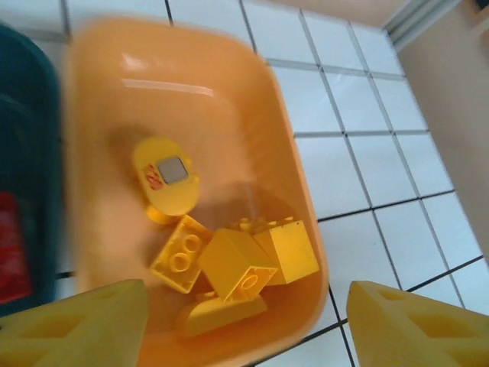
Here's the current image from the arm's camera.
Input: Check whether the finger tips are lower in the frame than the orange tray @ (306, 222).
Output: Yes.
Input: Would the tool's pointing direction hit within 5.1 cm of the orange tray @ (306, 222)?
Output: No.
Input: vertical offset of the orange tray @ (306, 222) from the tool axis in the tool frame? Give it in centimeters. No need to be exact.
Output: 6 cm down.
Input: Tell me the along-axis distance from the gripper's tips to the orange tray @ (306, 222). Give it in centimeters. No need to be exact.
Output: Approx. 13 cm.
